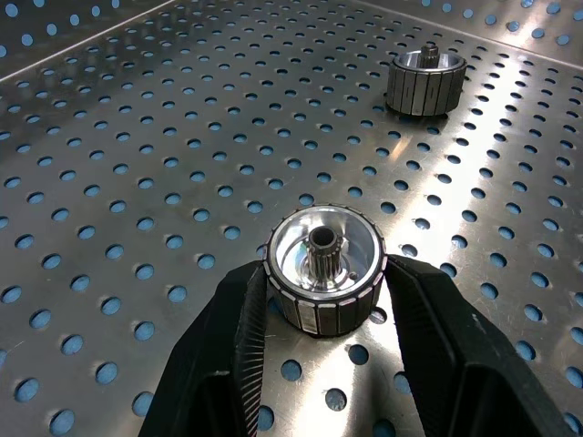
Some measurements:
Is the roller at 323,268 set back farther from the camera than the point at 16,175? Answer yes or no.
No.
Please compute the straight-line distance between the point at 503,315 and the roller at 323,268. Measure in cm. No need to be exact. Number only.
7
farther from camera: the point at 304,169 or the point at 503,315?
point at 304,169
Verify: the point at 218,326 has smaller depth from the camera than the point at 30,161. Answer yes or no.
Yes.
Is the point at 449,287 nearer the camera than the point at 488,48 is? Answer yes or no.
Yes.
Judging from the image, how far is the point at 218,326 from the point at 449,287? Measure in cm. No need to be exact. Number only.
5
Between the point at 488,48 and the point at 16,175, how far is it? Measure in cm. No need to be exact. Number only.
30
